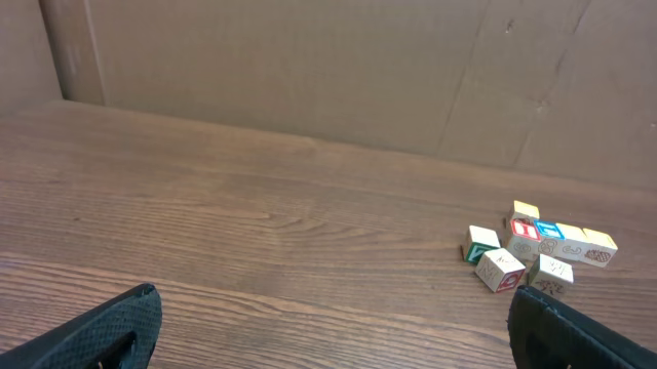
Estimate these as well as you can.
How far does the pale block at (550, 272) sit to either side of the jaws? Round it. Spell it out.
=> right twenty-two centimetres
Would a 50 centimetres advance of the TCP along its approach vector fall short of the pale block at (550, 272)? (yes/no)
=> no
